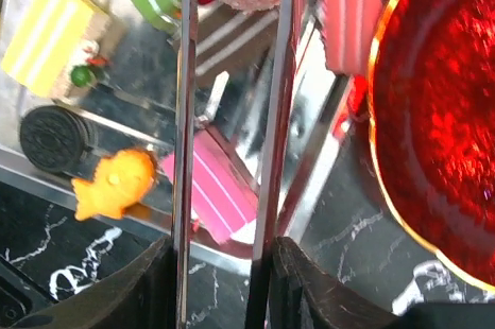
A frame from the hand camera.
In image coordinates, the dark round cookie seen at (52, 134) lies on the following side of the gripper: left.
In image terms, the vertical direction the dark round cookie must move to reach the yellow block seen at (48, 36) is up.
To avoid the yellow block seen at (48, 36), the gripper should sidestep right.
